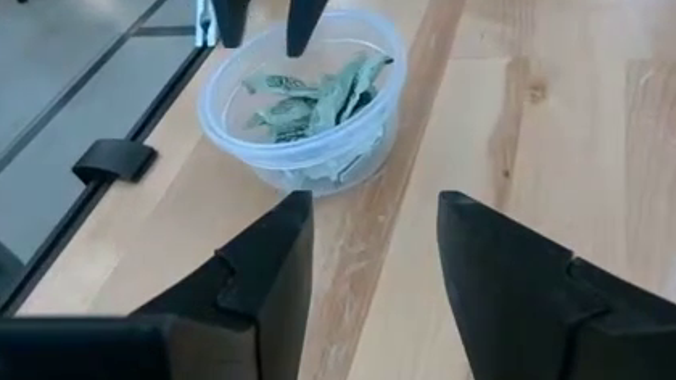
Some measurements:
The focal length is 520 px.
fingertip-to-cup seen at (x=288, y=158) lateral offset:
left 1.0 in
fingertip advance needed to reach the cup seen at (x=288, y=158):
4.5 in
